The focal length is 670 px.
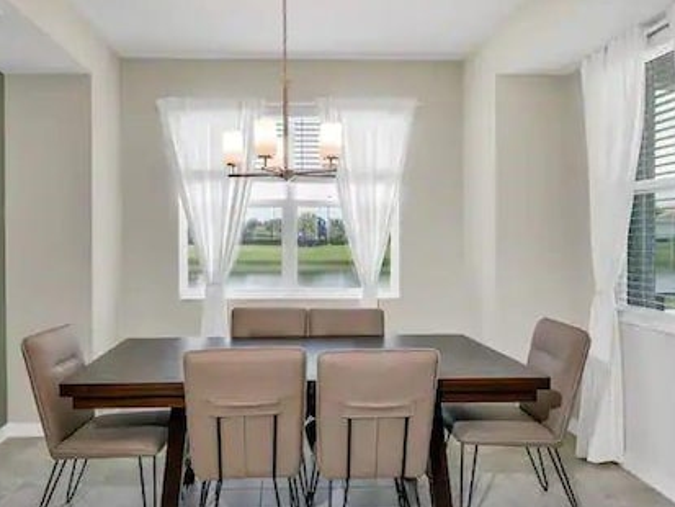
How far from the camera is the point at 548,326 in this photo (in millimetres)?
3279

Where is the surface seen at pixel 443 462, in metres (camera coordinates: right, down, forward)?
(0.46, 0.90, 2.92)

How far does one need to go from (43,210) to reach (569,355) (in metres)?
3.31

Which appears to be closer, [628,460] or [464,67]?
[628,460]

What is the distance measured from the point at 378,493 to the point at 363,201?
223 cm

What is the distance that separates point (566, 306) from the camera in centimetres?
460

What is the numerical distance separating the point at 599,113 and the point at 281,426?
107 inches

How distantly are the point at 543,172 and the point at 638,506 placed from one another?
2161 millimetres

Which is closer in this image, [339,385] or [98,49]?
[339,385]

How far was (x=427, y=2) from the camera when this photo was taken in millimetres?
3858

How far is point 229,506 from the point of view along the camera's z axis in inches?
126

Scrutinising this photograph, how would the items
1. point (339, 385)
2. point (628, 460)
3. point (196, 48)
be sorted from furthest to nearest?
point (196, 48) > point (628, 460) > point (339, 385)

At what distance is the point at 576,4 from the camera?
334cm

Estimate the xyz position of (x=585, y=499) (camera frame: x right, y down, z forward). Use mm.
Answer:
(1217, 1208, 3375)

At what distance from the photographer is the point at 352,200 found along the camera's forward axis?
493 centimetres

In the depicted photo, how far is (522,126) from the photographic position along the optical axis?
179 inches

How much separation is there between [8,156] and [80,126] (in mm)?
508

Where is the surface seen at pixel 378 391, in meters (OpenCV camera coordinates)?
(0.15, 0.51, 2.49)

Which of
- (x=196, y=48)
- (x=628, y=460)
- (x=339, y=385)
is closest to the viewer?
(x=339, y=385)

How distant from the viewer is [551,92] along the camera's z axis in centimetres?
456

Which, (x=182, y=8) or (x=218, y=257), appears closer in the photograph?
(x=182, y=8)

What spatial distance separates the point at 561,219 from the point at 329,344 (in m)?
2.04

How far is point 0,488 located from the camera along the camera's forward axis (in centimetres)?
340
